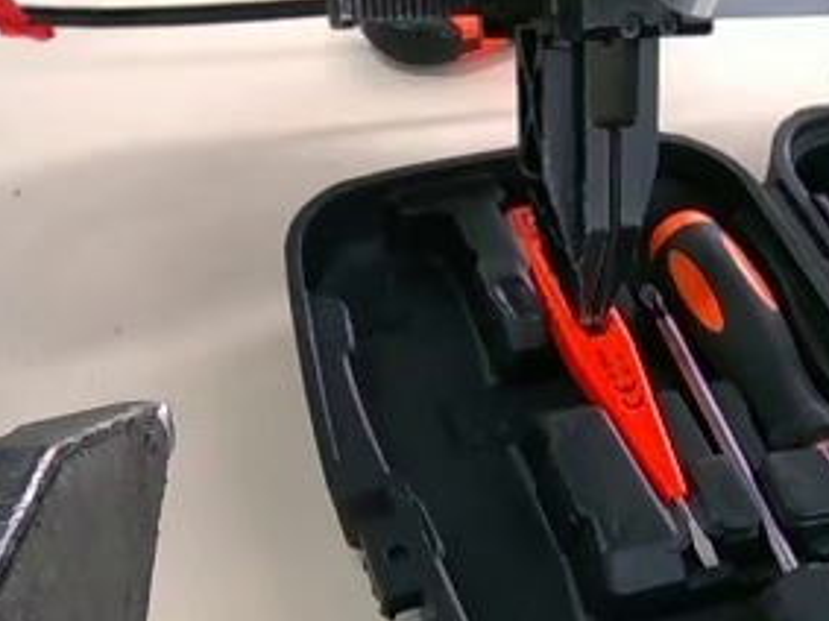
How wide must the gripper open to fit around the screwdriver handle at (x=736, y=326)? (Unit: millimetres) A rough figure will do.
22

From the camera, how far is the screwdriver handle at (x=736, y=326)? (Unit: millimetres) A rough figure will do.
298

